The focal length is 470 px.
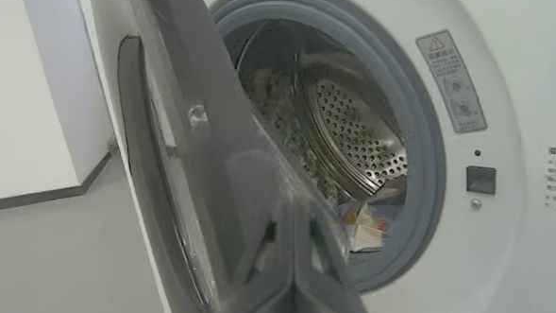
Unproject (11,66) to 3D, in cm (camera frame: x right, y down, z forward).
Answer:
(-99.1, -33.2, 172.8)

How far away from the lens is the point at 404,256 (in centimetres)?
43.4

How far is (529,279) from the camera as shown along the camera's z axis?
34.8cm

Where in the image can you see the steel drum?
(360, 131)

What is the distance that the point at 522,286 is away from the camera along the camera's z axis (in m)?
0.35

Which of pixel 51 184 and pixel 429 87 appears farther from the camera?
pixel 51 184

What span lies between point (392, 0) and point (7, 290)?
135.4 centimetres

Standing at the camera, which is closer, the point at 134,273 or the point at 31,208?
the point at 134,273

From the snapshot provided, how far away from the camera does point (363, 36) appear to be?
1.282ft

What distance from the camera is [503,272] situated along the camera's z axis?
366 millimetres

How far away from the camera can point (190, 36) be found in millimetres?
211

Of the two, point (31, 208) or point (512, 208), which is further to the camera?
point (31, 208)

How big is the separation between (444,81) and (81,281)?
1.21 metres

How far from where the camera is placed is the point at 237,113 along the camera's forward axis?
0.646 ft

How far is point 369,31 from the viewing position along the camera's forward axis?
15.19 inches

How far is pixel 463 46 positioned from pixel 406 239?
7.05 inches

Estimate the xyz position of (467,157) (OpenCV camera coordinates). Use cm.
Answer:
(15.0, 0.1, 36.7)

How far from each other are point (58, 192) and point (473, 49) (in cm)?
197.9
